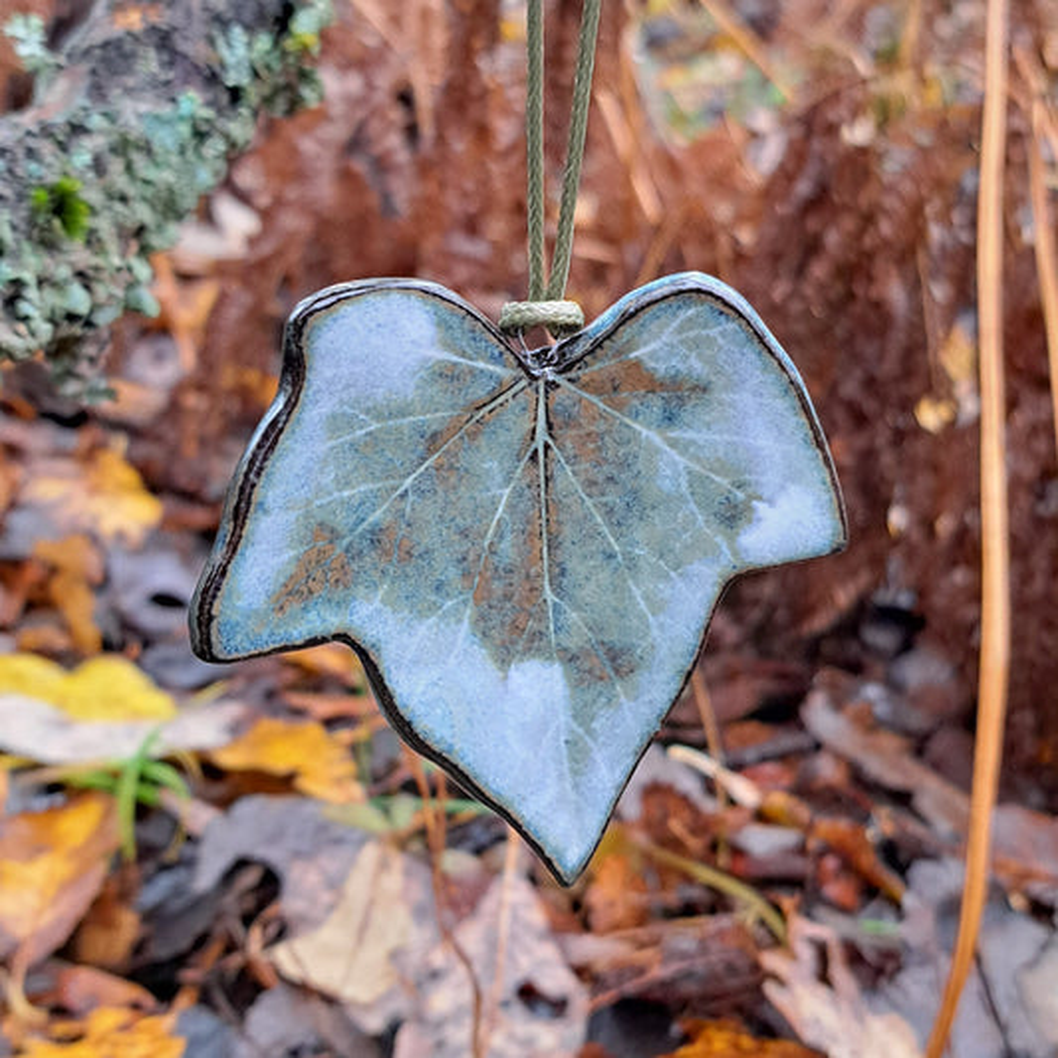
How far from the camera would you say the curled dead leaf at pixel (296, 759) is?
19.0 in.
